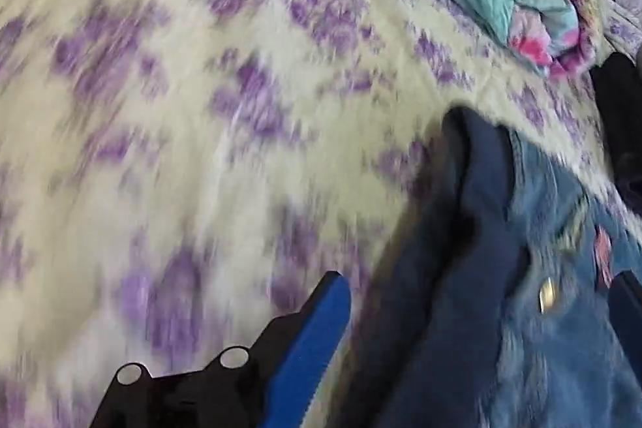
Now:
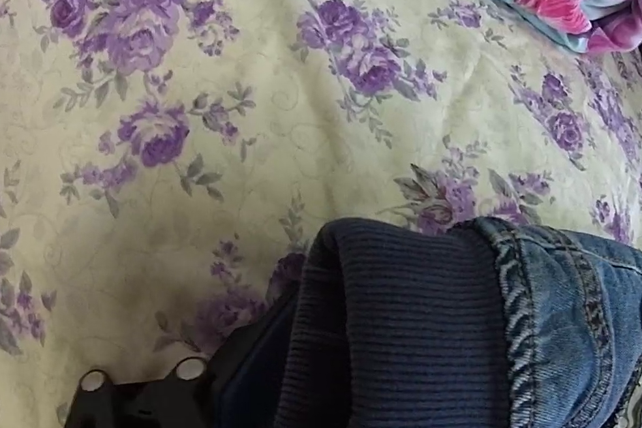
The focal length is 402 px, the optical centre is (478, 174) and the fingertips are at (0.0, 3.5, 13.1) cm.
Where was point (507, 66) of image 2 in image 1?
[503, 80]
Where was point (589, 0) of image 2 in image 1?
[551, 45]
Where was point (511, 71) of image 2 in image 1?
[505, 83]
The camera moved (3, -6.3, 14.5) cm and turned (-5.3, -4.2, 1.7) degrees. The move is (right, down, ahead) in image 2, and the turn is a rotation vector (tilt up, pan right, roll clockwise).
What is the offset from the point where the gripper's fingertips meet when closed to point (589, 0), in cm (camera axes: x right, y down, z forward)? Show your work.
Same point in image 1: (551, 45)
Lens distortion: too large to triangulate
Estimated depth: about 20.9 cm
Right of the camera: about 6.4 cm
Down from the camera: about -9.9 cm
Offset = (right, down, depth) - fingertips = (6.4, -9.9, 20.9) - (0.0, 3.5, 13.1) = (6.4, -13.4, 7.8) cm
Between the fingers? no
